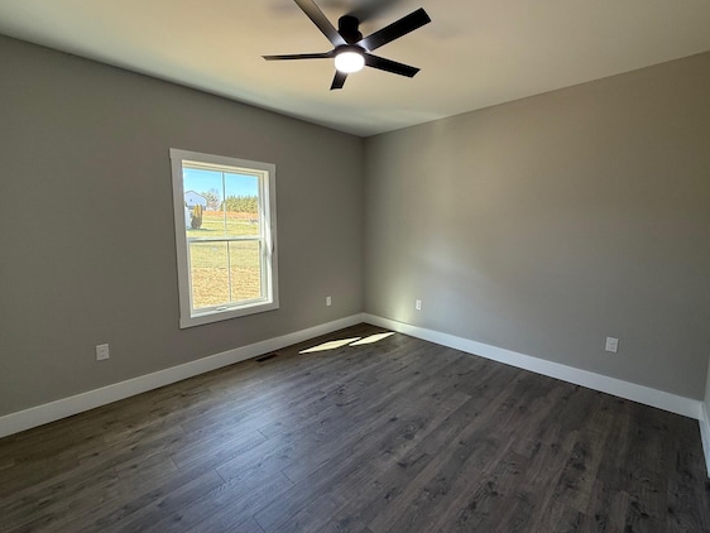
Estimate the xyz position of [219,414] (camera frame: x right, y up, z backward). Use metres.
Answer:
(-1.03, -1.13, -2.54)

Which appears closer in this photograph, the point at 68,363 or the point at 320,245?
the point at 68,363

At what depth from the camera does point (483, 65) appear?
7.73ft

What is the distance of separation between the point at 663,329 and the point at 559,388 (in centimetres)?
92

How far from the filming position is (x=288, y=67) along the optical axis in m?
2.44

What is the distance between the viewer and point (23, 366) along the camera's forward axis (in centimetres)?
234

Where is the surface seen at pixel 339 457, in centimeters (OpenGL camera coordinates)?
(-9, -119, -206)

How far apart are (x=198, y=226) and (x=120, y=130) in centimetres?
95

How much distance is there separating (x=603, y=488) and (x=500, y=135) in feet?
9.49

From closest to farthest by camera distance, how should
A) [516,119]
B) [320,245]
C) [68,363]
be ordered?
1. [68,363]
2. [516,119]
3. [320,245]

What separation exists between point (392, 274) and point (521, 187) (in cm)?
191

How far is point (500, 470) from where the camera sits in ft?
6.34

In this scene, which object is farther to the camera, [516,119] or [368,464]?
[516,119]

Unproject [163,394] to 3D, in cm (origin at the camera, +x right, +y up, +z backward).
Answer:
(-161, -108, -283)

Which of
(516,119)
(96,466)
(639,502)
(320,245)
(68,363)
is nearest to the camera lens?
(639,502)

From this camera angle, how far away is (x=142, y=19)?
1893mm

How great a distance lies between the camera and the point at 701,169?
2.19 meters

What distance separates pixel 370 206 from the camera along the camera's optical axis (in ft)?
14.8

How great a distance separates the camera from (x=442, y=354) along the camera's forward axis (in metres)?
3.61

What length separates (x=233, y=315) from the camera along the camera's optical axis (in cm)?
338

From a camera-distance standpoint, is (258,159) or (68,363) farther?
(258,159)

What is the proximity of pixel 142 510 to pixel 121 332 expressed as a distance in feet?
4.86

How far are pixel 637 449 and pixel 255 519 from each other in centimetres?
236
